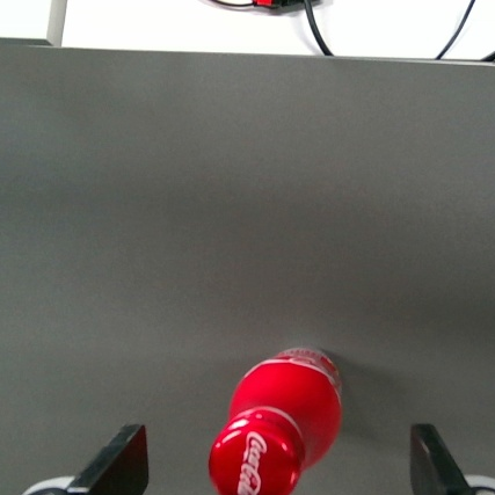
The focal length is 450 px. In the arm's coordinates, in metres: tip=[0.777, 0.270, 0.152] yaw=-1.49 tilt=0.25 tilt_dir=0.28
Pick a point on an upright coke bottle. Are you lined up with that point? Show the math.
Upright coke bottle: pixel (275, 438)
Spot straight below the gripper: (274, 432)
Error right in the image ≈ 0.002 m
Error up in the image ≈ 0.001 m
Image right, in the arm's axes = (cos(yaw), sin(yaw)) = (cos(-1.49), sin(-1.49)) = (0.081, -0.997)
Image up, in the arm's axes = (-sin(yaw), cos(yaw)) = (0.997, 0.081)
Move = error right × image right + error up × image up = 0.002 × (0.081, -0.997) + 0.001 × (0.997, 0.081) = (0.001, -0.002) m
Goal = tip + move = (0.777, 0.270) + (0.001, -0.002) = (0.778, 0.268) m
Length of the move = √(0.001² + (-0.002)²) = 0.002 m
Lined up (within 0.02 m)? 0.002 < 0.02, so yes
